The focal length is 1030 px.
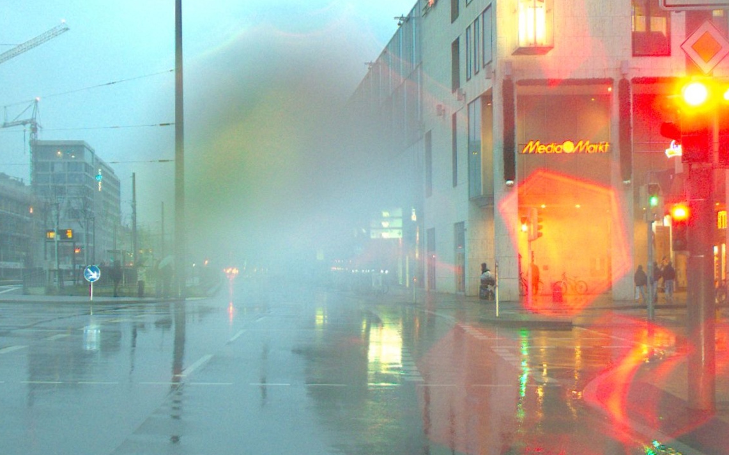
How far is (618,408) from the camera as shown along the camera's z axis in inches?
436

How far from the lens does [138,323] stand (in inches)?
1533

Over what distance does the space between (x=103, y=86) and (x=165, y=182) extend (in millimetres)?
8209

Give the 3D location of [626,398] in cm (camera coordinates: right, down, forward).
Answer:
(288, 180, 1149)

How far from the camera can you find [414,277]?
56.9 m

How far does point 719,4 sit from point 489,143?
126ft

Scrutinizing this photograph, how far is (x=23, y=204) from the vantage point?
1493 inches

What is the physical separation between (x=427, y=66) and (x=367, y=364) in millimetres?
17653

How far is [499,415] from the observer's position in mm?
45294

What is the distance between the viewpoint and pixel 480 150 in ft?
161

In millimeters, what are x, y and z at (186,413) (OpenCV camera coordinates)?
(-1777, 1769, 10150)

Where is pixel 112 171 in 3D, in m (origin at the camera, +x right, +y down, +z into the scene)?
(-9.59, -2.02, 38.88)

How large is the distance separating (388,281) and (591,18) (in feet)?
151

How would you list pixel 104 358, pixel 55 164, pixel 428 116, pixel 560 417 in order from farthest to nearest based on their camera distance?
pixel 428 116 → pixel 560 417 → pixel 55 164 → pixel 104 358

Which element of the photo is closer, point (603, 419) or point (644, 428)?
point (644, 428)

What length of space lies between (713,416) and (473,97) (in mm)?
40742

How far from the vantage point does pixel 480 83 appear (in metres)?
49.0

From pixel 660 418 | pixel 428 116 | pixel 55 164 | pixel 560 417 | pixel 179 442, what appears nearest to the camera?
pixel 179 442

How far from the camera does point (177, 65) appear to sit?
149ft

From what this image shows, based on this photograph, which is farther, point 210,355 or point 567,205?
point 567,205

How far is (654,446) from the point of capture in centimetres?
880

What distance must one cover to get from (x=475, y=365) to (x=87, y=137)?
74.2 feet

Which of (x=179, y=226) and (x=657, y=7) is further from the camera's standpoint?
(x=179, y=226)
